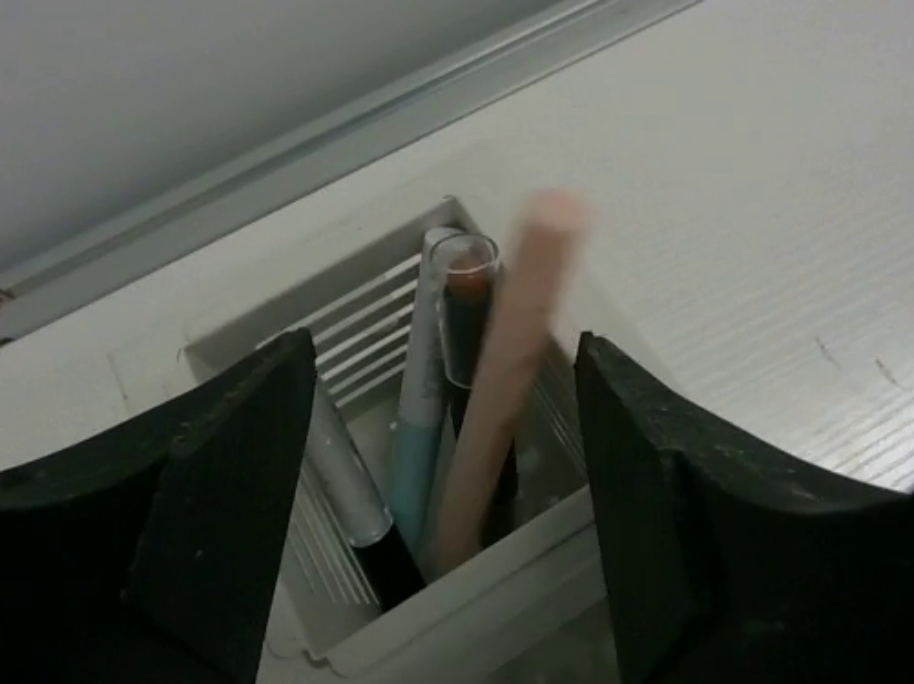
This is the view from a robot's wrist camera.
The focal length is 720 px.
**Question:** How far are the fingers' ends from the tan wooden stick at x=467, y=506 in metres? Roughly is fine.
**Answer:** 0.05 meters

